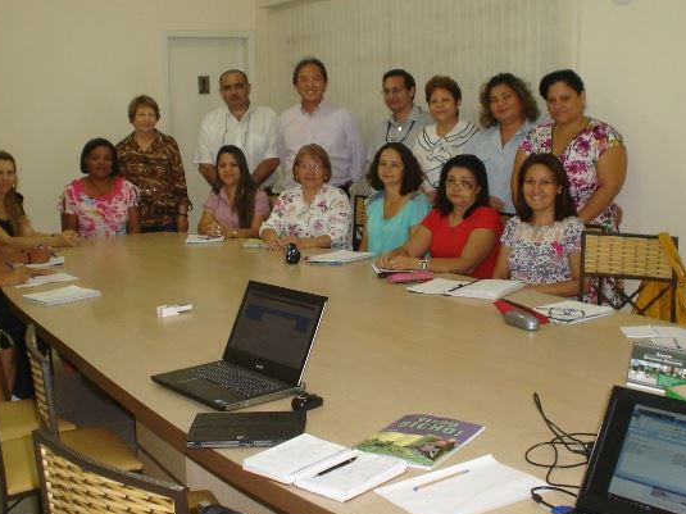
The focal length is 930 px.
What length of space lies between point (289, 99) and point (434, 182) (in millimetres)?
2542

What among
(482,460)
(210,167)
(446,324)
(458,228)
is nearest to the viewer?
(482,460)

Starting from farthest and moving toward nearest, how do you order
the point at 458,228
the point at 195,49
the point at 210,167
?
the point at 195,49 > the point at 210,167 > the point at 458,228

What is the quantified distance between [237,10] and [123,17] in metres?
0.98

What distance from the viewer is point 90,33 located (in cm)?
714

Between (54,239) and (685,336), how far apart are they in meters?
3.38

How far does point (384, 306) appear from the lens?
10.8 ft

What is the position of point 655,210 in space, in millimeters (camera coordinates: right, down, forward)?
(1526, -227, 4590)

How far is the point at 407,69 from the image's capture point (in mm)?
6074

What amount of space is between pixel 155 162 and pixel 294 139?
95 cm

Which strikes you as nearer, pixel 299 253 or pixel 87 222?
pixel 299 253

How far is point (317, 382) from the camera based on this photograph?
7.96ft

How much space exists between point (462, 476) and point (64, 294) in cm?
219

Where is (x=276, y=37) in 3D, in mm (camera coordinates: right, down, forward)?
(-547, -1799, 7537)

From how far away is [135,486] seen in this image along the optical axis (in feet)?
5.07

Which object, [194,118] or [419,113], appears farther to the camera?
[194,118]

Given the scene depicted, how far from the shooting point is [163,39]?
7.41m

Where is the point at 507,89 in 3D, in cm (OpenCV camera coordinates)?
(87, -89, 492)

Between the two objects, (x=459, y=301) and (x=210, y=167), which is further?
(x=210, y=167)

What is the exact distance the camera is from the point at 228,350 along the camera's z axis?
2.58m

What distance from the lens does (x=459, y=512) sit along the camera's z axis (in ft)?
5.51

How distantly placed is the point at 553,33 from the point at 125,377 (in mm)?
3309

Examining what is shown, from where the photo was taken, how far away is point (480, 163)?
415 centimetres
